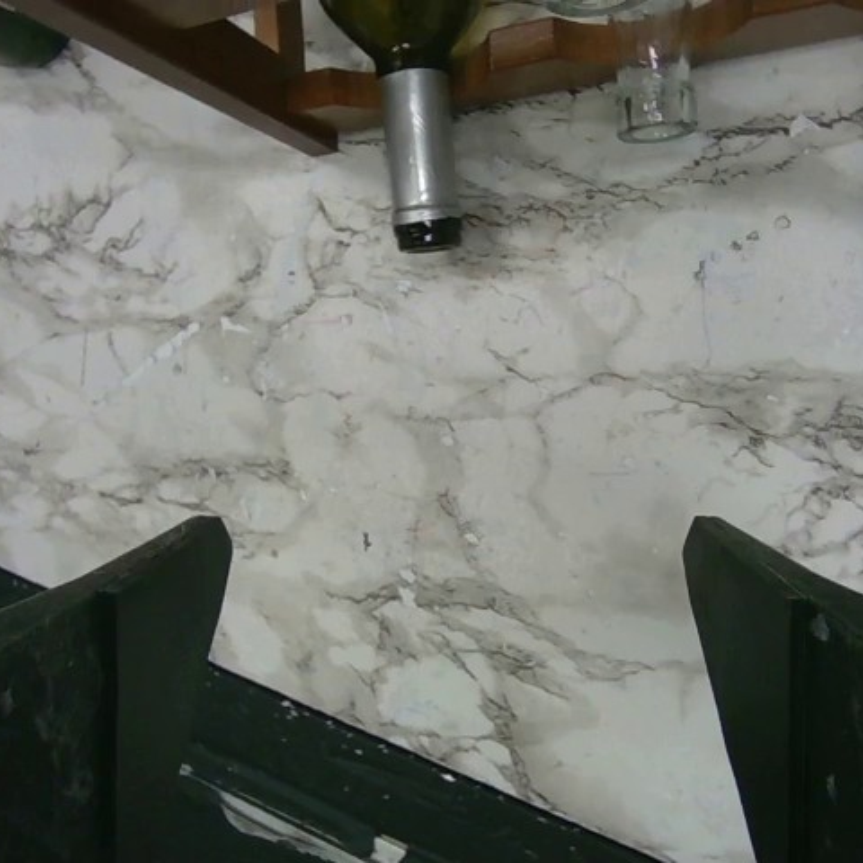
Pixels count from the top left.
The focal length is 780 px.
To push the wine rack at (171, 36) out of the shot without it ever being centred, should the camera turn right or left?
Right
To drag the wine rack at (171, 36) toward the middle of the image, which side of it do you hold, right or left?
Right
